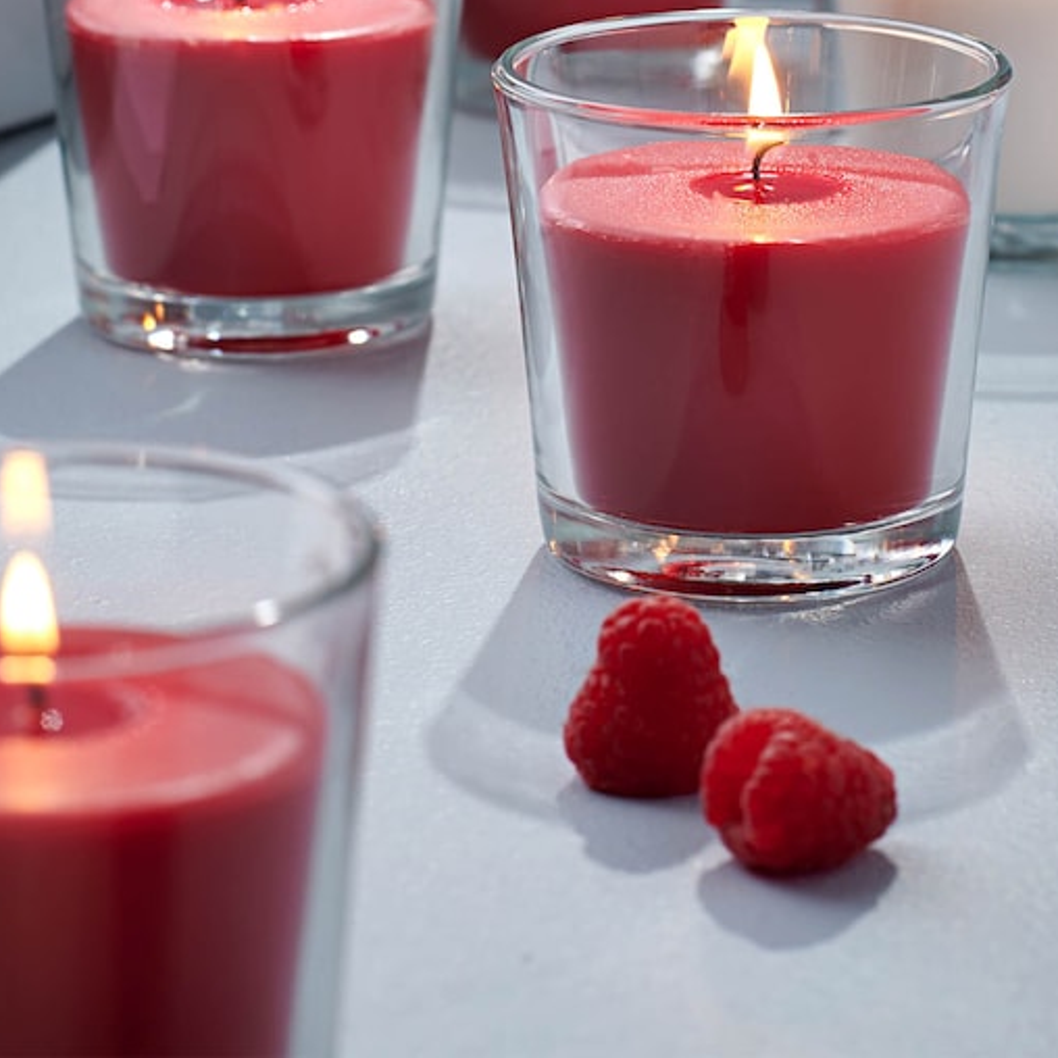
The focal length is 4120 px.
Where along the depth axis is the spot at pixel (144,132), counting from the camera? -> The camera is 0.72 metres from the spot at pixel (144,132).
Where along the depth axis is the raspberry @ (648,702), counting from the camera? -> The camera is 0.55 metres from the raspberry @ (648,702).
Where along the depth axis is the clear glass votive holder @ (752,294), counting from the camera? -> The camera is 0.60 metres from the clear glass votive holder @ (752,294).
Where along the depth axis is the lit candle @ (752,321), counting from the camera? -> The camera is 0.60 metres from the lit candle @ (752,321).
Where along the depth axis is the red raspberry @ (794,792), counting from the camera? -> The camera is 0.53 metres from the red raspberry @ (794,792).
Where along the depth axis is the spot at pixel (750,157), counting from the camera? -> The camera is 0.62 metres from the spot at pixel (750,157).
